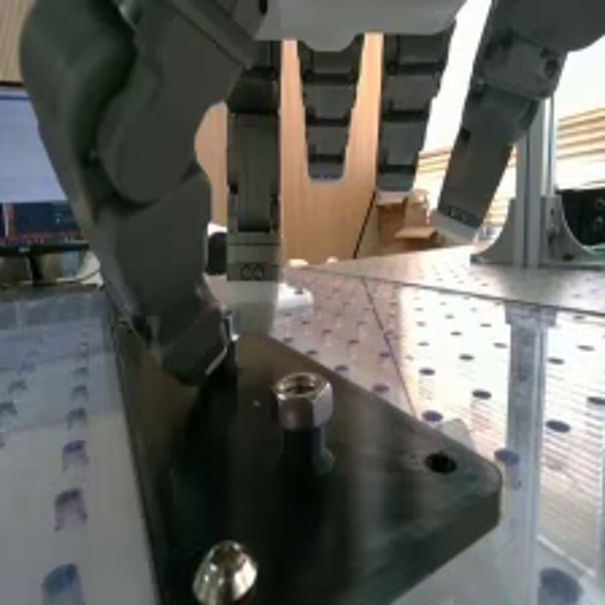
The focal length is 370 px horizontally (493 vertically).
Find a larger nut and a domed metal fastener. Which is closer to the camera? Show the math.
Larger nut: at (306, 401), depth ≈ 7.7 cm
Domed metal fastener: at (228, 573), depth ≈ 5.5 cm
Compare the depths: 5.5 < 7.7
Closer: domed metal fastener
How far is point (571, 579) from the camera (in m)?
0.062
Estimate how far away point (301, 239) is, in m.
3.062
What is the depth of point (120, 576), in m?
0.068
